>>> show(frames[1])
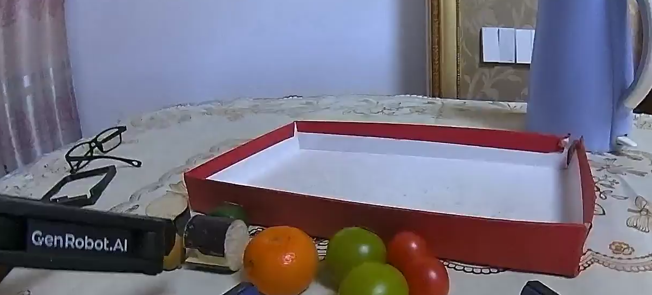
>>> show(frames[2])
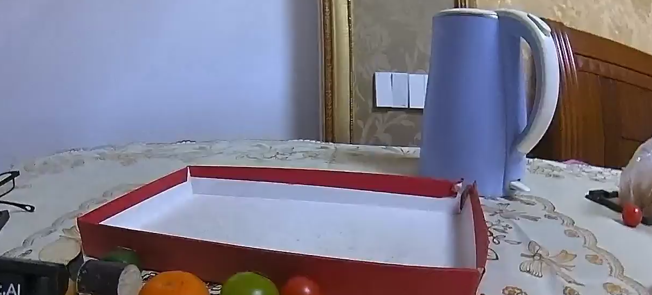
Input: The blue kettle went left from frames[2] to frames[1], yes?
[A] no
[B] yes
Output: [A]
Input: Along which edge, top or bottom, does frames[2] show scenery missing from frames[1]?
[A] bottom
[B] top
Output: [B]
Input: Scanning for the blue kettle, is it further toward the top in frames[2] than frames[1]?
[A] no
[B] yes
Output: [A]
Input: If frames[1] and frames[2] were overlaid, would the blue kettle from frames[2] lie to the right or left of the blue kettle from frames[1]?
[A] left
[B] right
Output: [A]
